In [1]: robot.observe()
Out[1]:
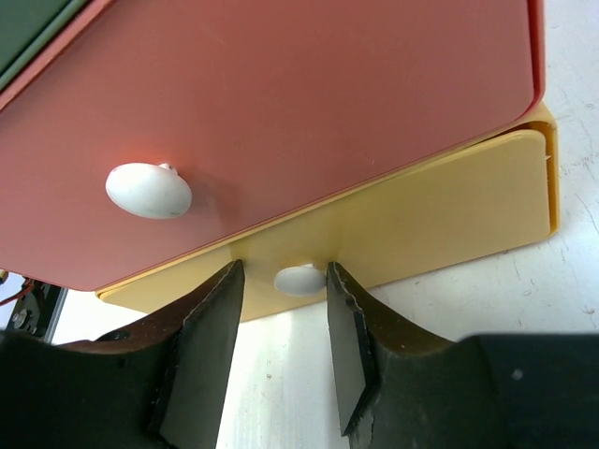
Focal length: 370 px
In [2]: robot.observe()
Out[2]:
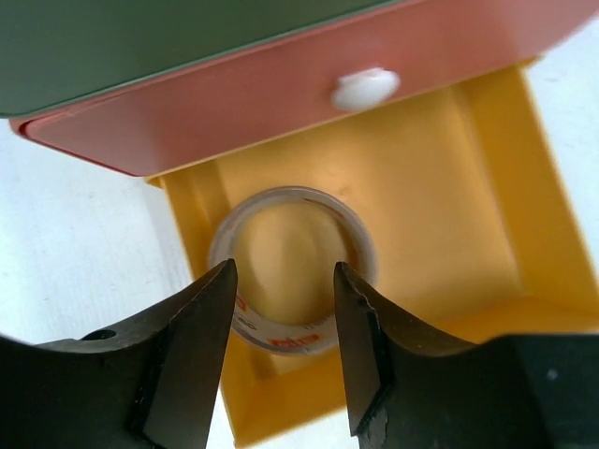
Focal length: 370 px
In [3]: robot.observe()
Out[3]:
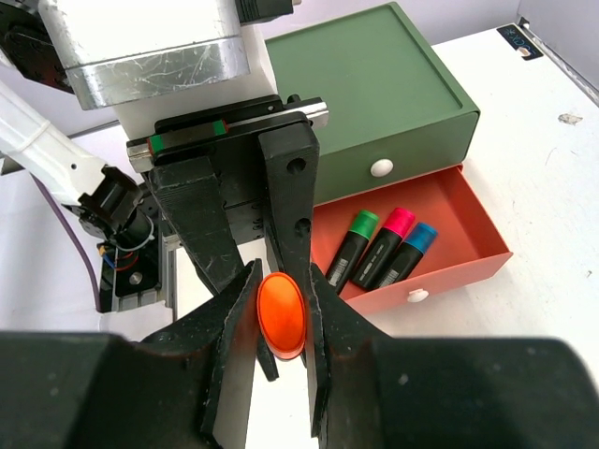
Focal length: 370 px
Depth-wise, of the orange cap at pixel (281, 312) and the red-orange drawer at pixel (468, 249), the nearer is the orange cap.
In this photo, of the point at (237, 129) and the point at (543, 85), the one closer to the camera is the point at (237, 129).
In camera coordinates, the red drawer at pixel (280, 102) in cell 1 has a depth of 3.1 inches.
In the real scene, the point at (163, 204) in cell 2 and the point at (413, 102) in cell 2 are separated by 6.8 inches, point to point.
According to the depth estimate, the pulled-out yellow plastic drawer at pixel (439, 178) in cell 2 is 9.1 inches from the camera.
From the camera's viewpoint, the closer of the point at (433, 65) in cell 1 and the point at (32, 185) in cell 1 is the point at (433, 65) in cell 1.
